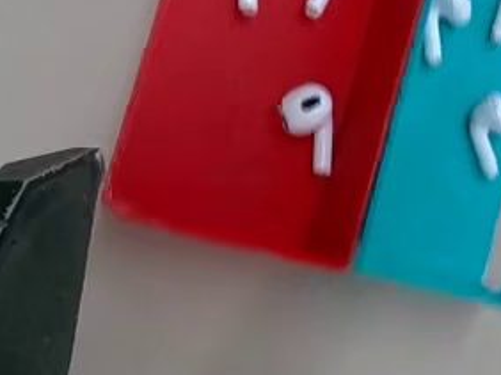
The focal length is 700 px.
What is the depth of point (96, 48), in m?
0.22
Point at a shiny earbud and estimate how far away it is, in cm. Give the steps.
Location: (308, 105)
Edges: (286, 131), (330, 129)
Apparent span = sqrt((330 - 286)**2 + (131 - 129)**2) = 44 px
Physical span ~ 1.6 cm
Distance = focal length * physical span / apparent span = 700 * 1.6 / 44 = 25.5 cm
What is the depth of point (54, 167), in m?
0.09
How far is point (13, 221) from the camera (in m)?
0.07
